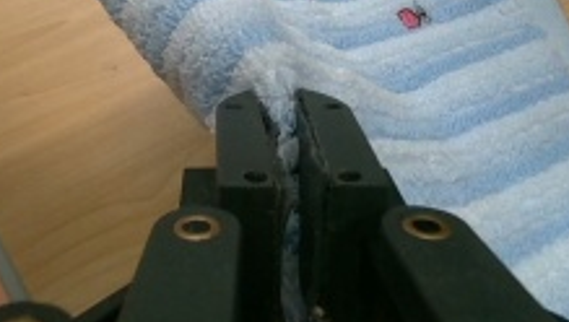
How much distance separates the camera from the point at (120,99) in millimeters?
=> about 318 mm
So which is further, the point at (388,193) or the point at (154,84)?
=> the point at (154,84)
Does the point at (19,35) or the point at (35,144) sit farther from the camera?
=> the point at (19,35)
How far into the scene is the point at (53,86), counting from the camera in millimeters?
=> about 319 mm
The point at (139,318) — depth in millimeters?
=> about 55 mm
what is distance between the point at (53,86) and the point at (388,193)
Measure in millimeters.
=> about 287 mm
